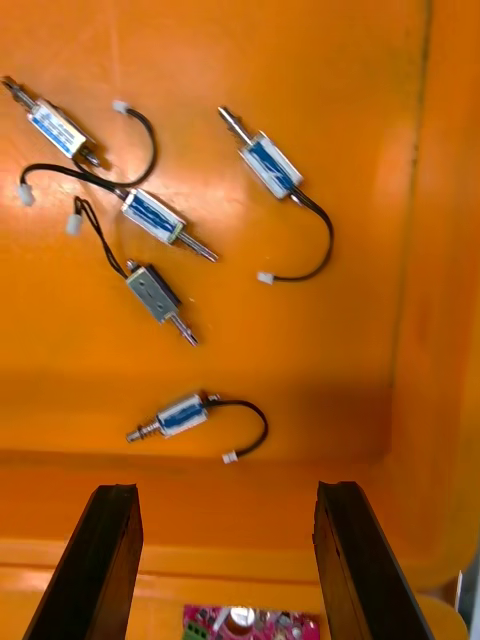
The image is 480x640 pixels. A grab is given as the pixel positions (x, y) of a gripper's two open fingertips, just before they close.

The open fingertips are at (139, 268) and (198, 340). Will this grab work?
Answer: No

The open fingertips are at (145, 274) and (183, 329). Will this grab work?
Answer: No

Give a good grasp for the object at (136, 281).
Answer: [[139, 321], [190, 283]]

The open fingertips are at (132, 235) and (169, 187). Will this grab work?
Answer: Yes

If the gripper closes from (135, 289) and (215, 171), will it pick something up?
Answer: No

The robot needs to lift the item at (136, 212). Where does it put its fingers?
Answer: [[156, 248], [179, 194]]

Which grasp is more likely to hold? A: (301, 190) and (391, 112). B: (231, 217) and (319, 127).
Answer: B

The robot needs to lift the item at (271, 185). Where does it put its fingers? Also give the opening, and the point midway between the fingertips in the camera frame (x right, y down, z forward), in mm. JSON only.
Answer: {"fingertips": [[262, 215], [316, 163]], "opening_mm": 37, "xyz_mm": [30, -62, 202]}

